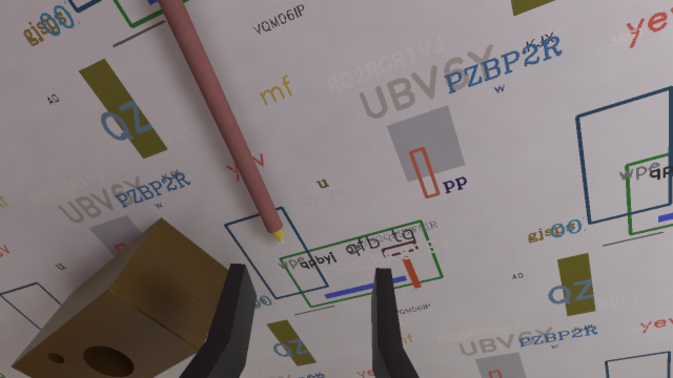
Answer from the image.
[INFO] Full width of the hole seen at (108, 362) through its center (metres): 0.022 m
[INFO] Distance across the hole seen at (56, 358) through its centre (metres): 0.007 m
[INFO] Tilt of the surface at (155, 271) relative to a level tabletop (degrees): 90 degrees
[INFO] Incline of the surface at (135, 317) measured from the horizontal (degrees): 0 degrees
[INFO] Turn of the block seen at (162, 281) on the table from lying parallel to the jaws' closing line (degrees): 41 degrees
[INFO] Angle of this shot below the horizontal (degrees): 57 degrees
